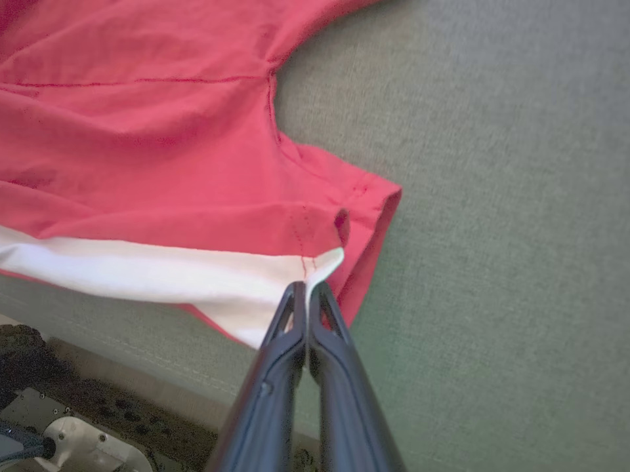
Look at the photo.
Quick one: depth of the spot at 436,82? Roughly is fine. Depth: 21 centimeters.
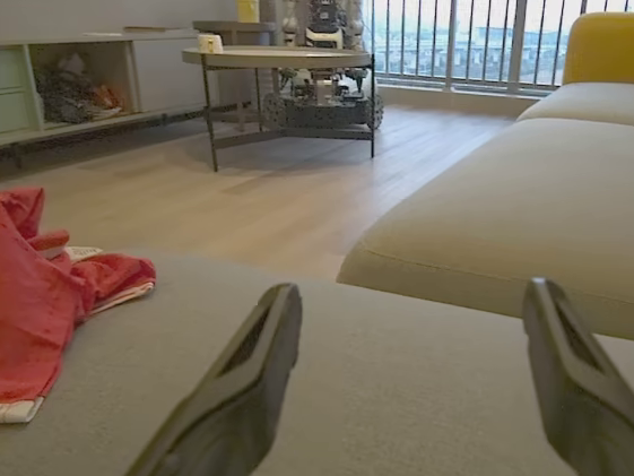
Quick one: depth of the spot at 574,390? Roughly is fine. Depth: 8 centimeters.
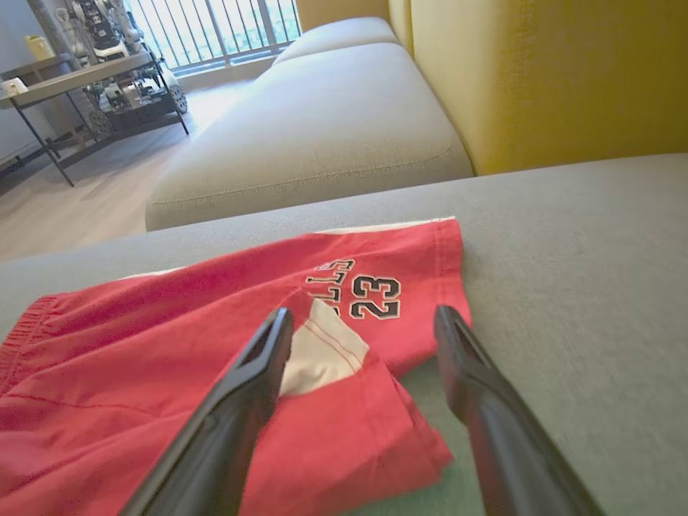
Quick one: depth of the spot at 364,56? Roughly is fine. Depth: 116 centimeters.
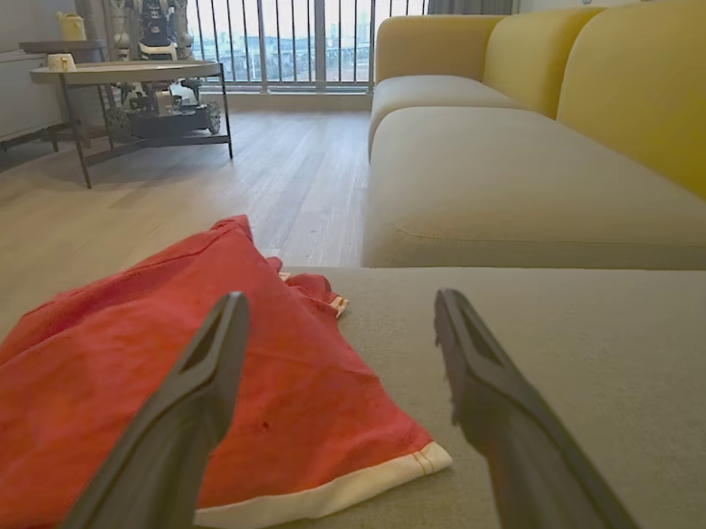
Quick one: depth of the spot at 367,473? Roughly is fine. Depth: 25 centimeters.
